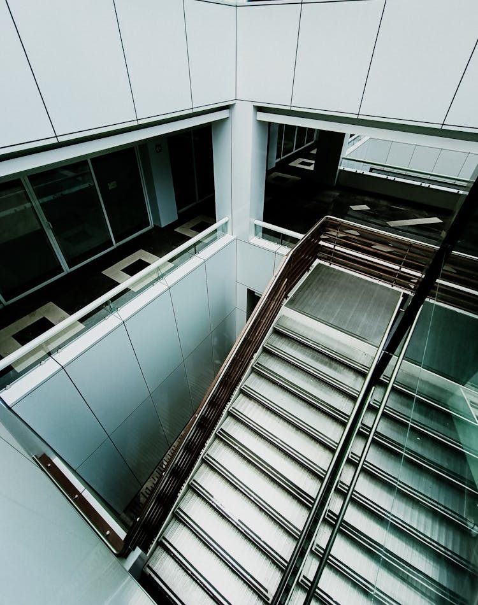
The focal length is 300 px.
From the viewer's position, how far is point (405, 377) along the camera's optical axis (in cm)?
420

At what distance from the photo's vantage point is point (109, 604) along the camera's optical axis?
207cm

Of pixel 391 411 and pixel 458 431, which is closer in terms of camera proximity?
pixel 458 431

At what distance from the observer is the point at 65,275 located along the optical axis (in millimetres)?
6359

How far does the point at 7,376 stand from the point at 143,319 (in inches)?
77.5

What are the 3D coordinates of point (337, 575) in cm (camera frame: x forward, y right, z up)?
(359, 119, -331)

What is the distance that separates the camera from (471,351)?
2375 mm

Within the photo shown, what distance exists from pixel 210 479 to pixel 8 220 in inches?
231

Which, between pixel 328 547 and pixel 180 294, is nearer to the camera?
pixel 328 547

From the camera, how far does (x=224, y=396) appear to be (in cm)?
474

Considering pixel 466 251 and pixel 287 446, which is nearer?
pixel 466 251

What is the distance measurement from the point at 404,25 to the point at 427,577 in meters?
5.81

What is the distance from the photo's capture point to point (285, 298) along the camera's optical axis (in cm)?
569

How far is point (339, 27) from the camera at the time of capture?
3.91 metres

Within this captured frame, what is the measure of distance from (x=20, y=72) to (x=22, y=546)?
12.1ft

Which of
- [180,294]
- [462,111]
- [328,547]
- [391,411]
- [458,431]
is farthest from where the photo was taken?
[180,294]

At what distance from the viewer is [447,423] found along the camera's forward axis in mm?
2707

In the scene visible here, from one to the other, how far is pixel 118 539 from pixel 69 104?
5.00m

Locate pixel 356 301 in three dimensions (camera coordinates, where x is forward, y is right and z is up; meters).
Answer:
(5.67, 2.25, 0.02)

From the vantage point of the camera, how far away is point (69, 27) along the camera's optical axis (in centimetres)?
295

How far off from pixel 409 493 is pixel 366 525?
2.28 feet

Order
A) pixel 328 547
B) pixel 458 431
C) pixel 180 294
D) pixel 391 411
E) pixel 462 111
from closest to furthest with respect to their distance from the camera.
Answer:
pixel 458 431, pixel 328 547, pixel 462 111, pixel 391 411, pixel 180 294

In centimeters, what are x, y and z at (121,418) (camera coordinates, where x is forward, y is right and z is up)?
(530, -211, -208)
